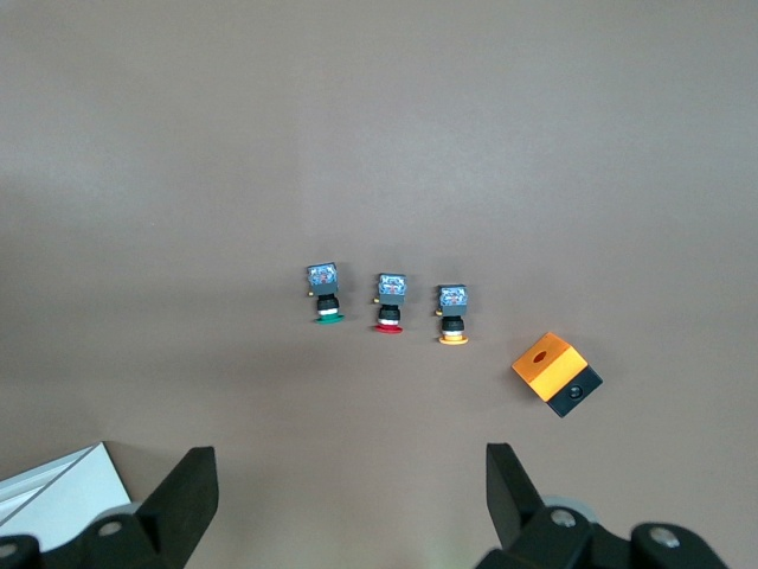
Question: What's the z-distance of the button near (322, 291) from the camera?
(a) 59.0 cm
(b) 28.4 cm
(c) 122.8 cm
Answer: a

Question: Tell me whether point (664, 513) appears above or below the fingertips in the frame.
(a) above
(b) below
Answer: b

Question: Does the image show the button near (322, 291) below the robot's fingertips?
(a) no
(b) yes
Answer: a

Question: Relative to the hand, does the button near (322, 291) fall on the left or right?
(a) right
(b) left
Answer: b

